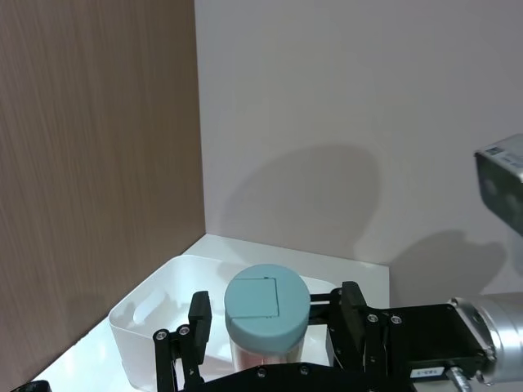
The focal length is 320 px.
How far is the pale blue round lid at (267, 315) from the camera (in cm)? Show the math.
True span ≈ 4.8 cm
Edges: (267, 265), (267, 354)
Span in pixels = 354 − 265 = 89 px
Depth = focal length × true span / span in pixels = 320 × 4.8 / 89 = 17.3 cm
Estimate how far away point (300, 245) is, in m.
0.821
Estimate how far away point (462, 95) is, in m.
0.596
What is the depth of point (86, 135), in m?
0.502
